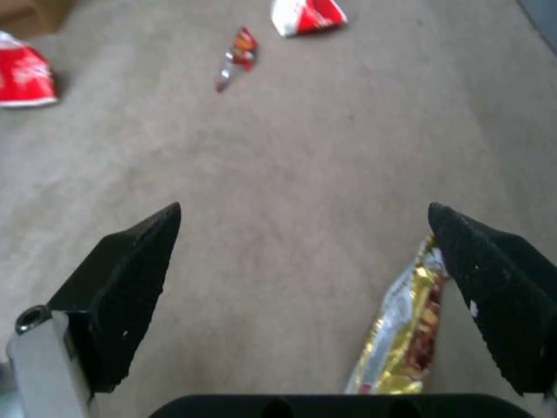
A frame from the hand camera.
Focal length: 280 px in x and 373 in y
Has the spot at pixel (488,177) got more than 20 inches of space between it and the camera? no
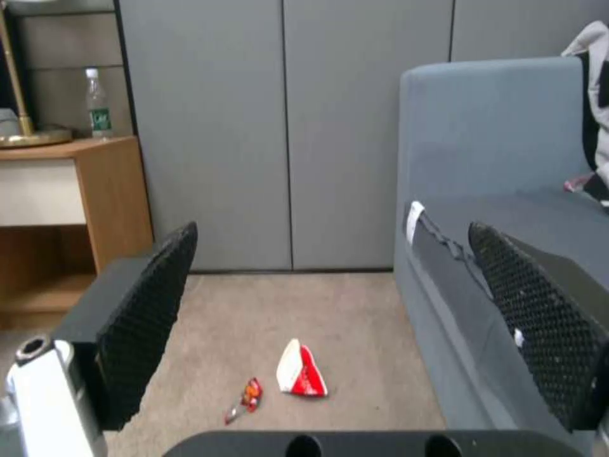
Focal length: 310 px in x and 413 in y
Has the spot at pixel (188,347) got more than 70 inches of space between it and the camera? no
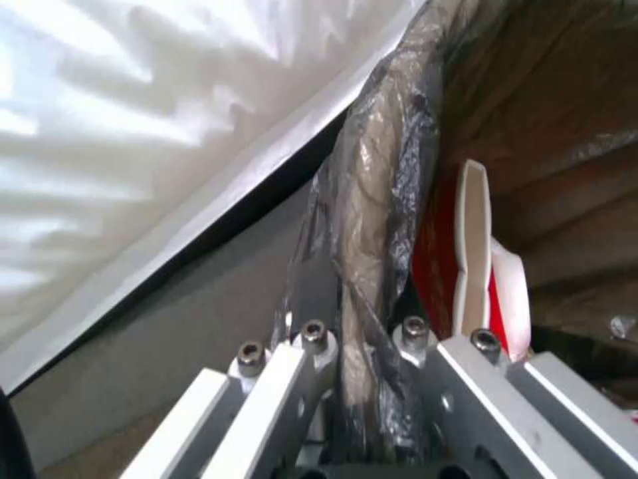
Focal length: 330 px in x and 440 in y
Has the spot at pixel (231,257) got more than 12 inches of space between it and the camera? yes
